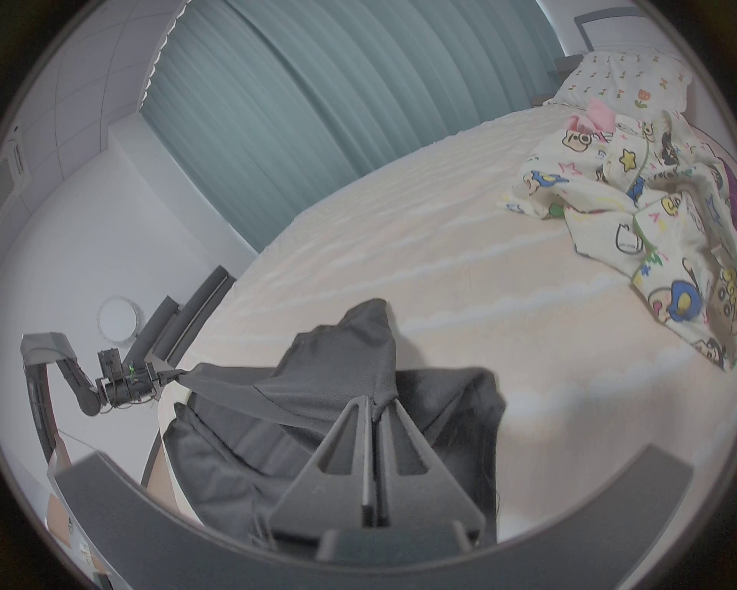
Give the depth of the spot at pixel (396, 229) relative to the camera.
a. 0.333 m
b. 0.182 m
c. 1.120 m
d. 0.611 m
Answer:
a
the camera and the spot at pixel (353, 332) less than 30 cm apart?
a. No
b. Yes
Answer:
b
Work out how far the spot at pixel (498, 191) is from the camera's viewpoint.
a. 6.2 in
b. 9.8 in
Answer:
b
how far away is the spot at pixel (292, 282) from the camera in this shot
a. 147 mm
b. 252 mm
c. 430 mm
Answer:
c
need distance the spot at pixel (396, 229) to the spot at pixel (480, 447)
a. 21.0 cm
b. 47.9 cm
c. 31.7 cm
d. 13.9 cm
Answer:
c
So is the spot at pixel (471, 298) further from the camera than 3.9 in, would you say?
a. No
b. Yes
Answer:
b
